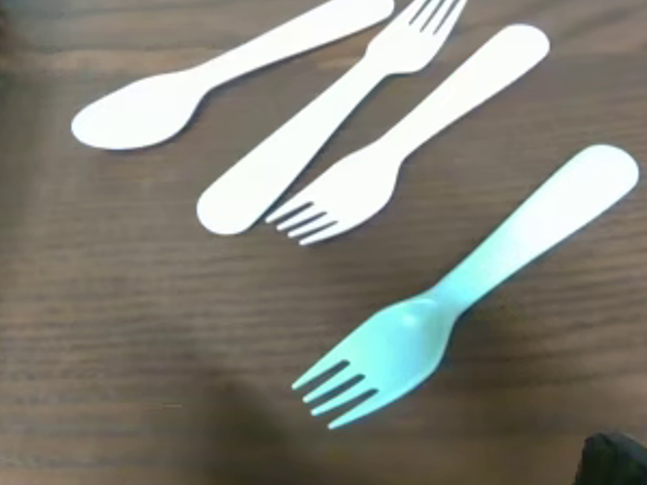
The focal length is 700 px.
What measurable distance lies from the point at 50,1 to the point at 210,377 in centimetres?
21.6

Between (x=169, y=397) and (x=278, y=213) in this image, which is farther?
(x=278, y=213)

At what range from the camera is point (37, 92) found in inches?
11.41

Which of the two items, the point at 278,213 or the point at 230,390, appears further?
the point at 278,213

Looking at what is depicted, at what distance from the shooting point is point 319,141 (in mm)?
280

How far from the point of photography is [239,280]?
242mm

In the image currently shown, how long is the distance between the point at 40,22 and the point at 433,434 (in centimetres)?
25.3

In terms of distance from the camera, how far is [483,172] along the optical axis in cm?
27.6

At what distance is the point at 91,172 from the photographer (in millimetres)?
266

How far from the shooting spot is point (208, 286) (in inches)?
9.45

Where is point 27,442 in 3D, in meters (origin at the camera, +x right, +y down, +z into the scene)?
(-0.090, 0.061, 0.205)

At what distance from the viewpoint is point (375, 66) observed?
0.308 meters

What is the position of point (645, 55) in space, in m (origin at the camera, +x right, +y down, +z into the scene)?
(0.139, -0.082, 0.320)

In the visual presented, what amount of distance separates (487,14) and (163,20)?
0.151 meters

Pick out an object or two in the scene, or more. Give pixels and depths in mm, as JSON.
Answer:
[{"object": "pale blue fork", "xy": [464, 286], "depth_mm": 246}, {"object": "white spoon", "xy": [226, 66], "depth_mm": 302}]

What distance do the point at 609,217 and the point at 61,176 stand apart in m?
0.205

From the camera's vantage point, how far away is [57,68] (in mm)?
299

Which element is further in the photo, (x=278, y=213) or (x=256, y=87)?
(x=256, y=87)
